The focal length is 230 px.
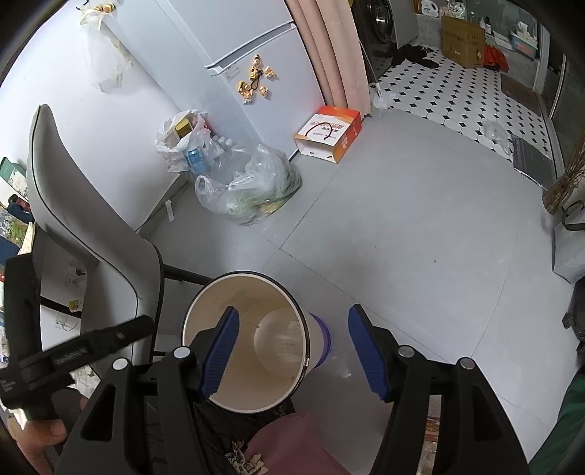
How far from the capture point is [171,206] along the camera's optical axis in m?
1.176

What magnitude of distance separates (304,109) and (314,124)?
9.0 centimetres

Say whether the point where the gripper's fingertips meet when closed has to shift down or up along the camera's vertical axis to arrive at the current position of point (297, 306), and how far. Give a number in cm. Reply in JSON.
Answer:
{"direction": "down", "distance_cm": 4.1}

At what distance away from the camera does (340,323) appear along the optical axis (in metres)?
0.676

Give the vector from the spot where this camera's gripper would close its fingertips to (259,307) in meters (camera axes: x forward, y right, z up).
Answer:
(0.381, -0.079, -0.096)

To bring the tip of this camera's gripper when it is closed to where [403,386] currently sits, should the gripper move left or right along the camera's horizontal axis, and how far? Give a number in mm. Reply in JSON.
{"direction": "right", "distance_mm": 37}

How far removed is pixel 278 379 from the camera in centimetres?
46.8

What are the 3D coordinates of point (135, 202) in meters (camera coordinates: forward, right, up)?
(1.024, -0.895, 0.270)

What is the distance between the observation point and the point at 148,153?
923mm

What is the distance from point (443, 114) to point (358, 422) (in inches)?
55.52

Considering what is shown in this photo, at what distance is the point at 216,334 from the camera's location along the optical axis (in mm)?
92

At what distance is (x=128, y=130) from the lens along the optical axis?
0.766 meters

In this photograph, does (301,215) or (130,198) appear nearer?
(301,215)

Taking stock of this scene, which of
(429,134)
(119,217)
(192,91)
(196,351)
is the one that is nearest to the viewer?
(196,351)

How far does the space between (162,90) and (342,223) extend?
3.561 ft

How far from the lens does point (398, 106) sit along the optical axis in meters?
0.922

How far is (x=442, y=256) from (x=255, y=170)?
2.290 feet

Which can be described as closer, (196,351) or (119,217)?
(196,351)

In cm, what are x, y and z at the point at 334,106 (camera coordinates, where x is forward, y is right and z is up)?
(89.9, 19.7, 68.5)

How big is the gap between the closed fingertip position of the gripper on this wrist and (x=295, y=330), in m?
0.410

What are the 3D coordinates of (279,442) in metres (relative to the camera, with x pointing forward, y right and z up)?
(0.318, -0.026, -0.374)

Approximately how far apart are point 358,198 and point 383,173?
0.164 metres

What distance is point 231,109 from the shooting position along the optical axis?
0.675m

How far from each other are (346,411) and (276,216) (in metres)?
0.760

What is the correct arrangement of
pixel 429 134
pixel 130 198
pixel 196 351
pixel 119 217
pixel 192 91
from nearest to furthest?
pixel 196 351 < pixel 119 217 < pixel 192 91 < pixel 429 134 < pixel 130 198

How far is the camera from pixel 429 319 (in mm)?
585

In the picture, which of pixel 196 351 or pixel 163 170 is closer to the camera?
pixel 196 351
